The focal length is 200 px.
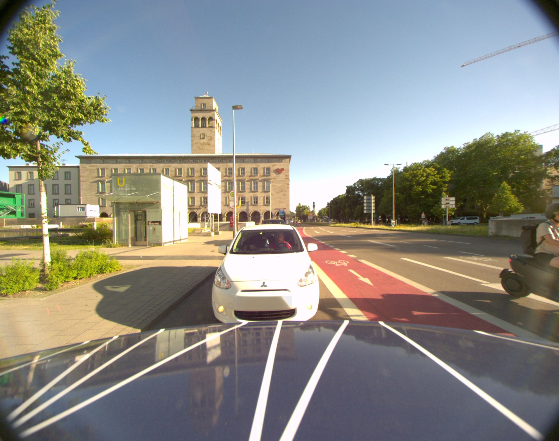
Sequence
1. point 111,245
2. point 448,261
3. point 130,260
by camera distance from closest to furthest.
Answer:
point 448,261 → point 130,260 → point 111,245

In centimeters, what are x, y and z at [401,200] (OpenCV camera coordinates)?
(3212, -592, 5222)

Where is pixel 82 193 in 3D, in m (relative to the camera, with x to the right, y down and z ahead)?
(-55.40, -8.28, 55.01)

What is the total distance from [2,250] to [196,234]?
417 inches

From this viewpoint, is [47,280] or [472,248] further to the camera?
[472,248]

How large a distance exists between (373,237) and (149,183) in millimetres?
16636

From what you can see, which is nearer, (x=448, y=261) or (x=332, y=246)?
(x=448, y=261)

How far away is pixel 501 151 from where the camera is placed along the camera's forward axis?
5199cm

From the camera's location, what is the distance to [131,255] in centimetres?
901

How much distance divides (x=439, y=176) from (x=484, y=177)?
1342 centimetres

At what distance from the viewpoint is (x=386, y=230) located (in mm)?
23820

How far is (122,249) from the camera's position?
11061 mm

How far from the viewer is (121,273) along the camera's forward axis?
6.16 metres

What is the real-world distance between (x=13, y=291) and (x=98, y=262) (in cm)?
191

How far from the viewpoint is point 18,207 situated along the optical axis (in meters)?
47.4

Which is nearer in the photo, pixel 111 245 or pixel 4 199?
pixel 111 245

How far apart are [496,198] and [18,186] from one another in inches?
4421

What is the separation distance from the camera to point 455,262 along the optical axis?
689 cm

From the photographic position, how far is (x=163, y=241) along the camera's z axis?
11.6 meters

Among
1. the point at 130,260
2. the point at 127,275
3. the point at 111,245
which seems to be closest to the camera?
the point at 127,275

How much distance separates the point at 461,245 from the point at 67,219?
6473cm

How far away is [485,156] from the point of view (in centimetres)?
5747

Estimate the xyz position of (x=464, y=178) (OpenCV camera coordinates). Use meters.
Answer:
(48.25, -11.50, 51.42)
